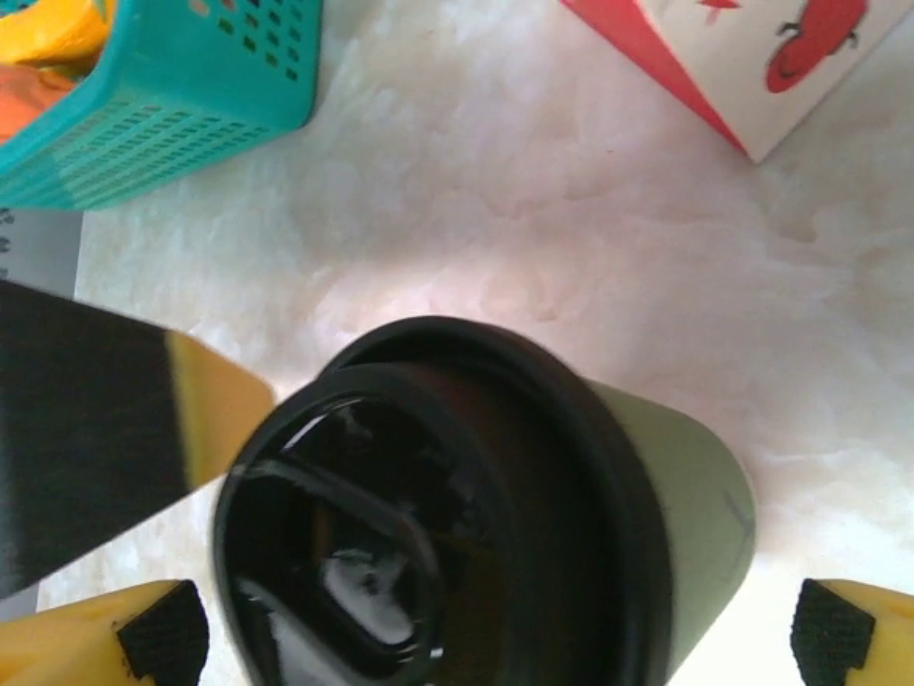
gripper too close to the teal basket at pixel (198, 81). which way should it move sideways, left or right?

right

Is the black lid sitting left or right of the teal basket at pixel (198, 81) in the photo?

right

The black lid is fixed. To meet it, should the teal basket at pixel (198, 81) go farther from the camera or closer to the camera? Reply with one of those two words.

closer

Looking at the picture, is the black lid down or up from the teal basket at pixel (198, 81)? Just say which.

down

